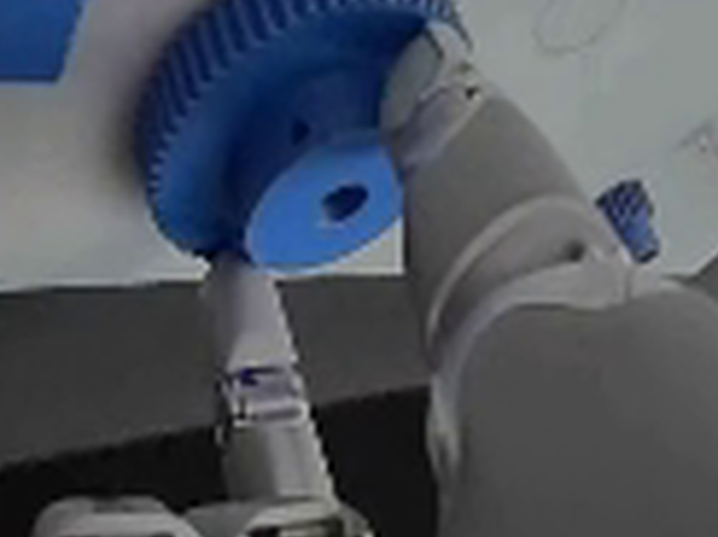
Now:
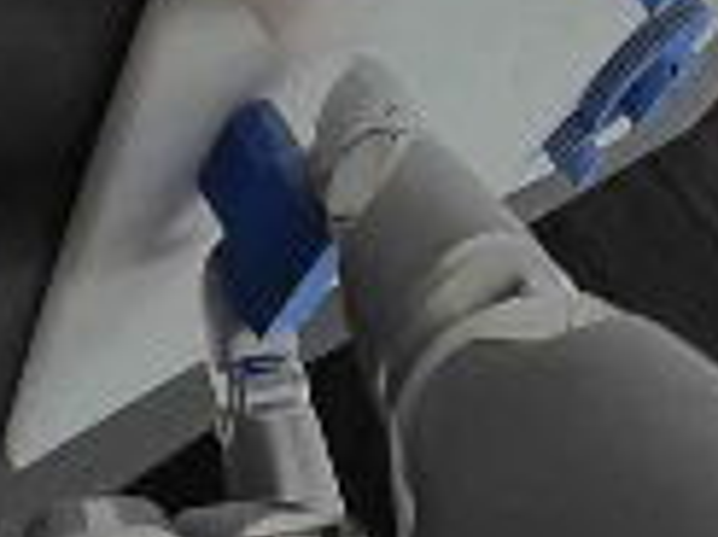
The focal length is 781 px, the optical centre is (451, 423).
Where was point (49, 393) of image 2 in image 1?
out of view
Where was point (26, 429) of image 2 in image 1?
out of view
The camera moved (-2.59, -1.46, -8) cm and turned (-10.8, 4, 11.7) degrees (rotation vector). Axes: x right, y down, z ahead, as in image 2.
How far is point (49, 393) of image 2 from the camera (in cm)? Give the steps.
Match in image 1: out of view, so can't triangulate
Estimated depth ≈ 16.4 cm
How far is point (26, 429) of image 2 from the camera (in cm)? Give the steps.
Match in image 1: out of view, so can't triangulate
Estimated depth ≈ 16.9 cm
